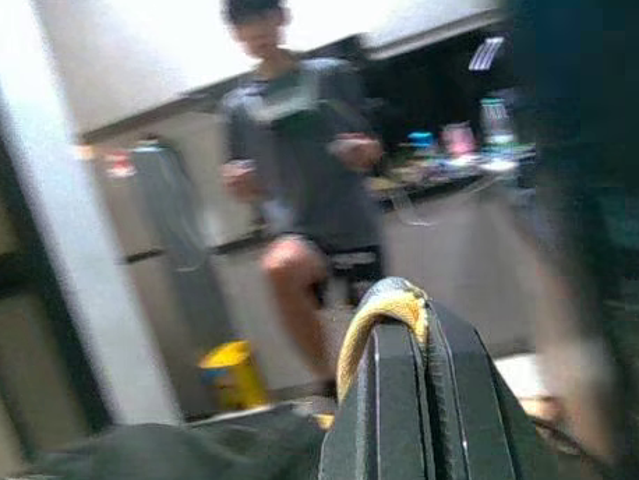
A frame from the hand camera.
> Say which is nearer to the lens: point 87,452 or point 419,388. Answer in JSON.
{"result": "point 419,388"}
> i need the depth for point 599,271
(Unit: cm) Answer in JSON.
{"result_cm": 18.4}
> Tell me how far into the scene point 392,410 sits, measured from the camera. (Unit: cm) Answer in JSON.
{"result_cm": 7.6}
